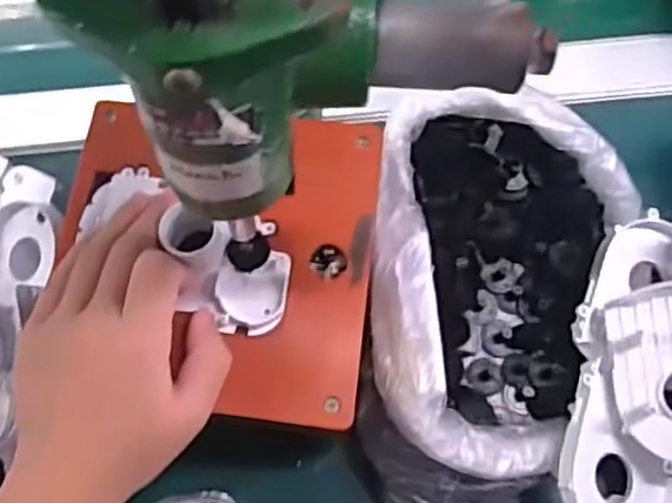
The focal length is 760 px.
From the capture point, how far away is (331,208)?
37.2 centimetres

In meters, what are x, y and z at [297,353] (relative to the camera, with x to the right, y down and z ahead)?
(-0.018, 0.047, 0.350)

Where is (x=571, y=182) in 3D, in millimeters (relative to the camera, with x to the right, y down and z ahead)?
(129, -38, 427)

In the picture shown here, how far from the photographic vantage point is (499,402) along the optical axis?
0.411 meters

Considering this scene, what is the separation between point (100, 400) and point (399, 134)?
203 mm

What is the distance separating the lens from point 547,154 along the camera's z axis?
42.7cm

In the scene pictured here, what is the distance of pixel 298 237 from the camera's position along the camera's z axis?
0.366m

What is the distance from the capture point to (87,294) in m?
0.322

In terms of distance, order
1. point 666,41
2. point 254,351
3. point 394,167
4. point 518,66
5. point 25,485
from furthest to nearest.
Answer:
point 666,41 → point 394,167 → point 254,351 → point 25,485 → point 518,66

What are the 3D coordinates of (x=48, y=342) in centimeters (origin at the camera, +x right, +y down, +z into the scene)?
(-12.2, 3.9, 31.5)

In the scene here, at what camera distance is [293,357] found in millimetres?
349

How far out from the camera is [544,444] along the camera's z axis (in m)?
0.375

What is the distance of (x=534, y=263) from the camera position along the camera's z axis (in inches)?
16.72

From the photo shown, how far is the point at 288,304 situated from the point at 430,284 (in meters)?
0.070

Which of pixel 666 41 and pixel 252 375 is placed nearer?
pixel 252 375

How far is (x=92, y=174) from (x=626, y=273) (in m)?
0.279

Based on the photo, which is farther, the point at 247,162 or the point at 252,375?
the point at 252,375

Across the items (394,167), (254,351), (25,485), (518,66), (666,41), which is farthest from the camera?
(666,41)

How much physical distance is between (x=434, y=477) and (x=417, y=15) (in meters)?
0.233

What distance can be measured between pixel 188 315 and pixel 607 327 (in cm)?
20.4

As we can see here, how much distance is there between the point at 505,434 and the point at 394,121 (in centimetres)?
16.8

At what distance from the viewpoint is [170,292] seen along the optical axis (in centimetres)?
31.4

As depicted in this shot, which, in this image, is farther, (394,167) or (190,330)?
(394,167)
